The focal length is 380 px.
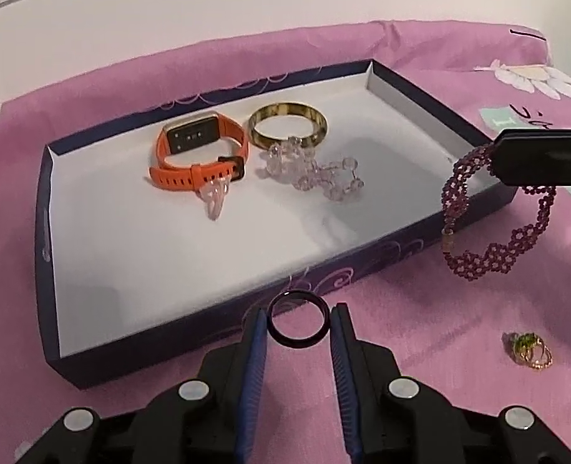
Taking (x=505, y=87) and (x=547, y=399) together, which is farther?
(x=505, y=87)

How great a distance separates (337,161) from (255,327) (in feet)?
0.583

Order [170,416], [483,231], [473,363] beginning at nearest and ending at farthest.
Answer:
1. [170,416]
2. [473,363]
3. [483,231]

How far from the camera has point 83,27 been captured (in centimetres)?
27.8

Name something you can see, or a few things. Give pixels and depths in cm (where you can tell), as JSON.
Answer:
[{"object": "dark blue box", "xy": [46, 217], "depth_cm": 20.5}, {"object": "gold bangle", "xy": [289, 123]}, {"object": "orange watch", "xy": [199, 160]}, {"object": "black ring", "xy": [299, 340]}, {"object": "green stone", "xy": [530, 351], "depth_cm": 16.2}, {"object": "purple beaded bracelet", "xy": [492, 248]}]

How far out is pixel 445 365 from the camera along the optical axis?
0.165 meters

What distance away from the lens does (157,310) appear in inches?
7.36

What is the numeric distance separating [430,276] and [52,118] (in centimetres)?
33.8

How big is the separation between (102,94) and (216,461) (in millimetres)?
335

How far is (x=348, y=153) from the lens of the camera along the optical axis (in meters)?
0.275

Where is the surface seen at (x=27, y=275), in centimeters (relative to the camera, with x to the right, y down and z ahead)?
(-16.3, 2.9, 20.1)

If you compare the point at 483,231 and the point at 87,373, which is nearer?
the point at 87,373

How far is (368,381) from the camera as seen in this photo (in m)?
0.085

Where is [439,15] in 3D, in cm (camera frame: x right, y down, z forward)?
(20.0, -28.2, 41.4)

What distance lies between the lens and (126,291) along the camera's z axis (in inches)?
7.62

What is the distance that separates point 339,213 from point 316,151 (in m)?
0.064

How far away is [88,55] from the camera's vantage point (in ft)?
0.978

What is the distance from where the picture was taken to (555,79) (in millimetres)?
406
